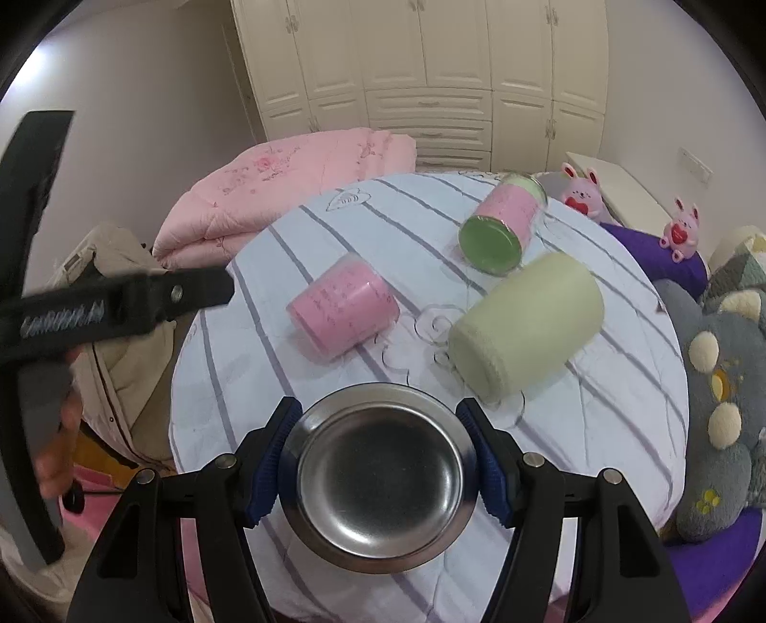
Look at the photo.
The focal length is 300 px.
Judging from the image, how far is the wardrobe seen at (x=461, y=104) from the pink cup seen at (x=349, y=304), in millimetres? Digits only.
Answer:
1847
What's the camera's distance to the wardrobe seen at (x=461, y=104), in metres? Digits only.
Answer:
1.365
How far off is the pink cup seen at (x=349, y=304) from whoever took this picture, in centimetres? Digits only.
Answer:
21.2
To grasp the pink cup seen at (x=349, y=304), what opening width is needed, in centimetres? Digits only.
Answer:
7.1
